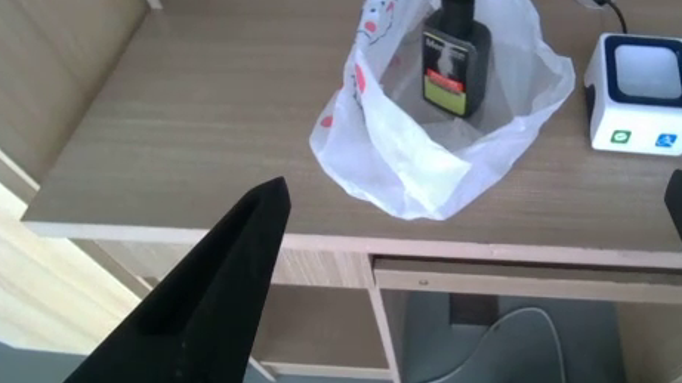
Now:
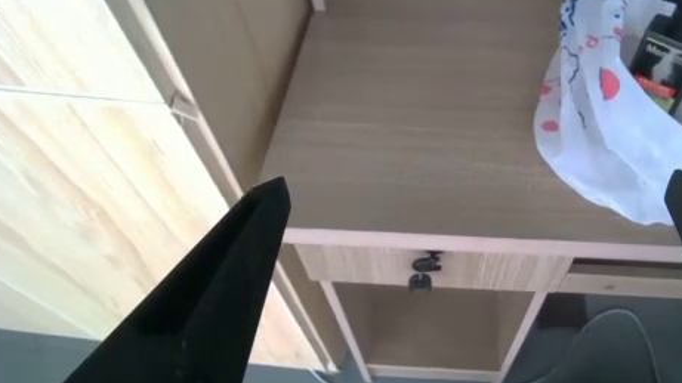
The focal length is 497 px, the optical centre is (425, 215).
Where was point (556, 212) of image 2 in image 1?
[331, 207]
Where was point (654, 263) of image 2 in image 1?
[460, 259]
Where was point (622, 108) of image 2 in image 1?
[369, 104]
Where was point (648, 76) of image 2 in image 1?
[437, 70]
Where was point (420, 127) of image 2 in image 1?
[221, 125]
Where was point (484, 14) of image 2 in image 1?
[320, 11]
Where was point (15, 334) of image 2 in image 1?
out of view
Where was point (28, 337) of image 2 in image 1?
out of view
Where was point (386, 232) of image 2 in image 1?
[156, 228]
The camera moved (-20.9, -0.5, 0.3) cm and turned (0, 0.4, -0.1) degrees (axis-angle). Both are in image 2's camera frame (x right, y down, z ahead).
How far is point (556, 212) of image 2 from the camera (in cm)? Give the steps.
In image 1: (331, 207)
Lens distortion: small
With the camera's turn undone = (331, 207) rotated by (0, -0.4, 0.1) degrees = (327, 207)
Shift in x = 327 - 556 = -229 px
Pixels from centre = 327 - 425 = -98 px
Depth = (focal length · move right - pixels from centre · move ahead) / shift = (497 · (-20.9) - (-98) · 0.3) / (-229) = (-10387.3 - (-29.4)) / (-229) = -10357.9 / (-229) = 45.2 cm
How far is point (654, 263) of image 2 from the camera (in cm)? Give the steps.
In image 1: (460, 259)
Lens distortion: small
With the camera's turn undone = (460, 259) rotated by (0, -0.4, 0.1) degrees = (456, 259)
Shift in x = 456 - 654 = -198 px
Pixels from centre = 456 - 425 = 31 px
Depth = (focal length · move right - pixels from centre · move ahead) / shift = (497 · (-20.9) - 31 · 0.3) / (-198) = (-10387.3 - 9.3) / (-198) = -10396.6 / (-198) = 52.5 cm
